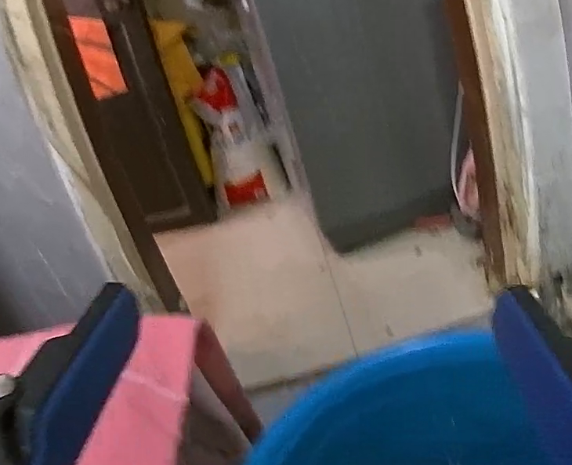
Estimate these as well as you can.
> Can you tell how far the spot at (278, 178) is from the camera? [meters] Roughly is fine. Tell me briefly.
The spot at (278, 178) sits about 1.6 metres away.
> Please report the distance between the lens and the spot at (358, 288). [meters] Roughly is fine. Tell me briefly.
Approximately 1.1 metres.
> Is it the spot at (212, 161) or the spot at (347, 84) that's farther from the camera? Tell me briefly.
The spot at (212, 161) is deeper.
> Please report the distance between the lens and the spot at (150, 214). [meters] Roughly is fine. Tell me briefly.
It's roughly 1.6 metres from the lens.
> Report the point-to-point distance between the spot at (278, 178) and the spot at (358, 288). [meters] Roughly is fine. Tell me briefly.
Somewhere around 0.6 metres.
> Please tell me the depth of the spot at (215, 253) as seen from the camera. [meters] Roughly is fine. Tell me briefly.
Maybe 1.4 metres.
